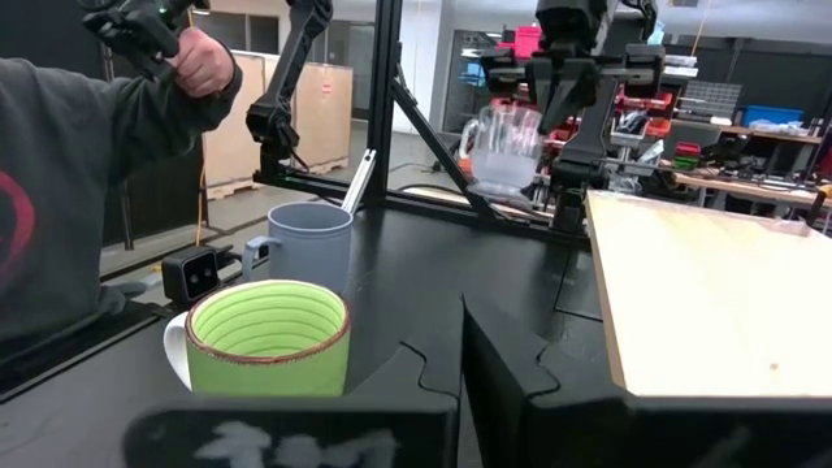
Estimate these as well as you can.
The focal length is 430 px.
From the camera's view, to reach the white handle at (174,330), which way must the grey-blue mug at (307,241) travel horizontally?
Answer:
Left
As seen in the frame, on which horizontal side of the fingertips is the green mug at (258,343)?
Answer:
Left
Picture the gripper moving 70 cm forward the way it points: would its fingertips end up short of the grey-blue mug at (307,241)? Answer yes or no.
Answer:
No
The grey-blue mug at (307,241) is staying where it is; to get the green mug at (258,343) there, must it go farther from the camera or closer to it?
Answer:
Farther
